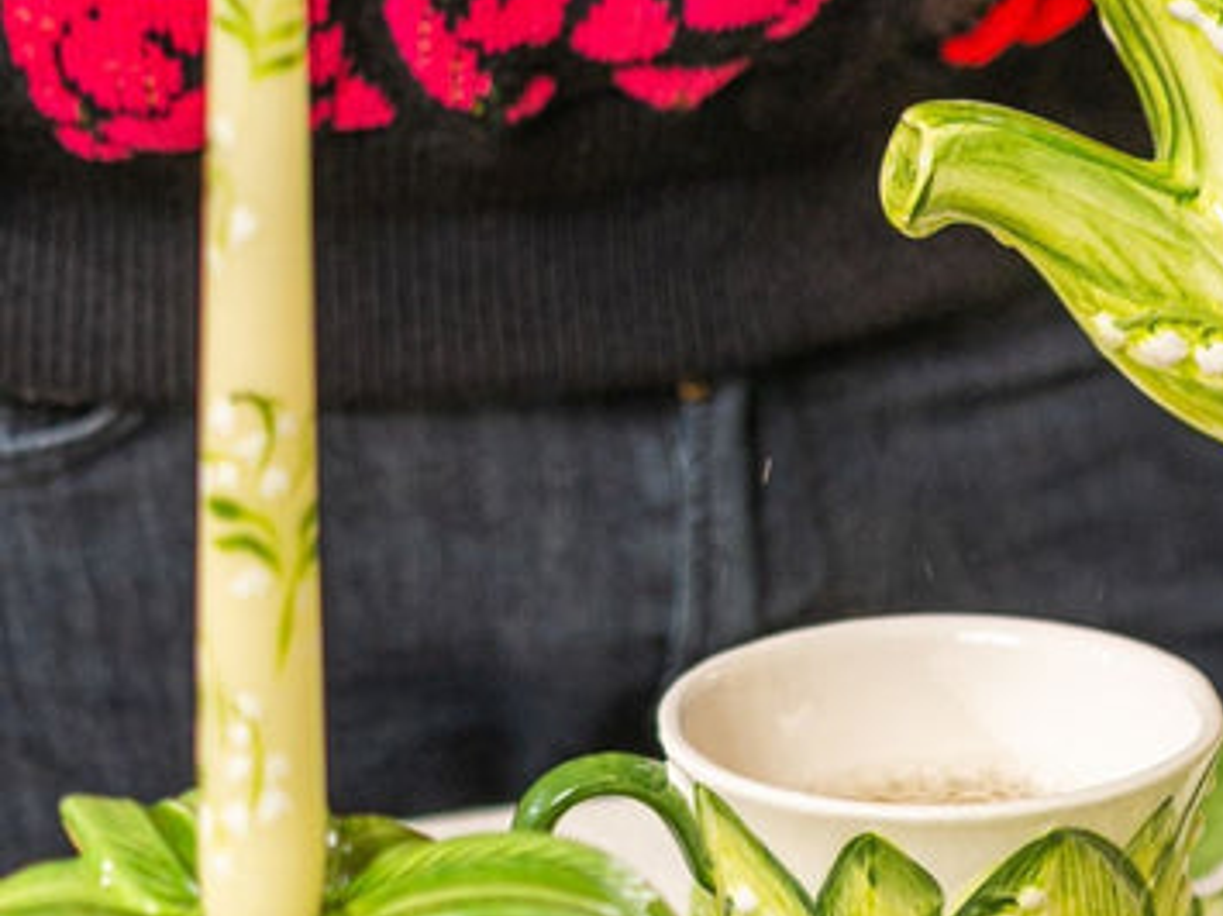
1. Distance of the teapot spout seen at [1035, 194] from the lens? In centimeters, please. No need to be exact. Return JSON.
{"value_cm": 74}
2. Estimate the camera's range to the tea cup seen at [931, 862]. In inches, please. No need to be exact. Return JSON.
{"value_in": 29}
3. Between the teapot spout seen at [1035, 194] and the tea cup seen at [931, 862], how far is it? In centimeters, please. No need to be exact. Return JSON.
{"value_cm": 12}
